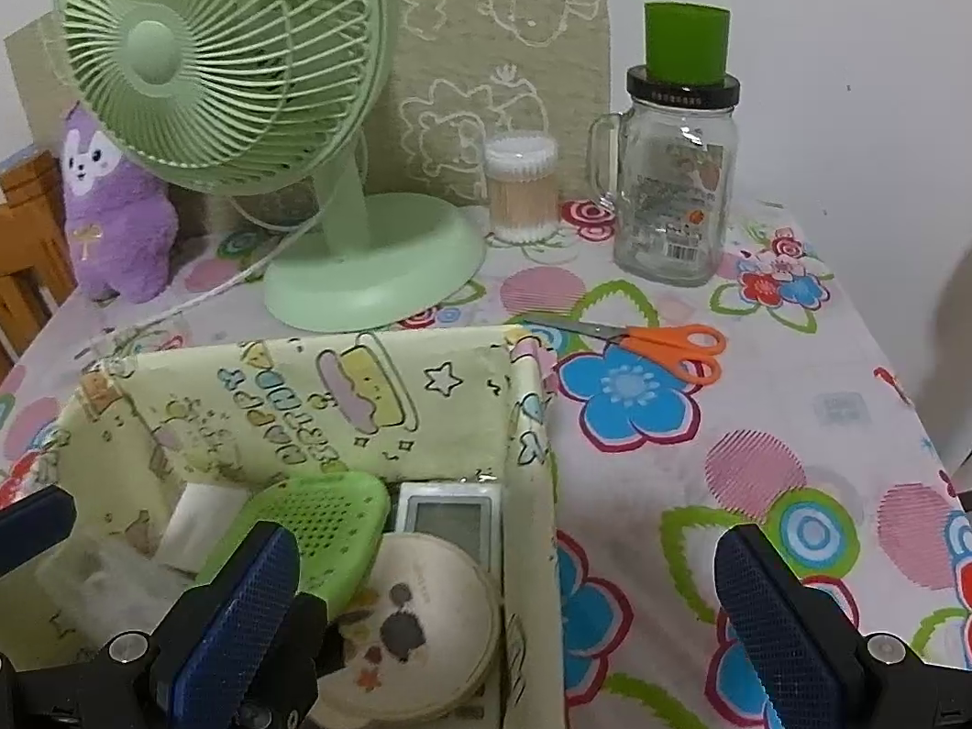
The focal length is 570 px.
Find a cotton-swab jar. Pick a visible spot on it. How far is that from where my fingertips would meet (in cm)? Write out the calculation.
Where the fingertips would meet: pixel (510, 531), depth ~ 12.9 cm
Cotton-swab jar: pixel (522, 184), depth ~ 39.7 cm
Forward = object depth - fingertip depth = 39.7 - 12.9 = 26.8 cm
Right of the fingertips ~ 1.1 cm
Down from the fingertips ~ -17.6 cm
Total distance = sqrt(forward**2 + right**2 + down**2) = sqrt(26.8**2 + 1.1**2 + (-17.6)**2) = 32.1 cm
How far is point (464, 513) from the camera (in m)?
0.227
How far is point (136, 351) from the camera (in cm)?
37.5
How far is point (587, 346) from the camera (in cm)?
33.6
